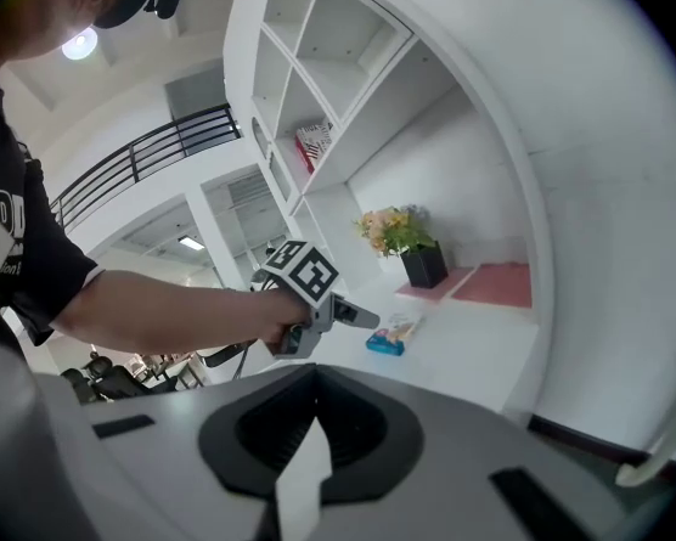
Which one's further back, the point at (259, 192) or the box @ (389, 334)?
The point at (259, 192).
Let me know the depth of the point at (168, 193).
158.6cm.
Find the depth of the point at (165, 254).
291.8cm.
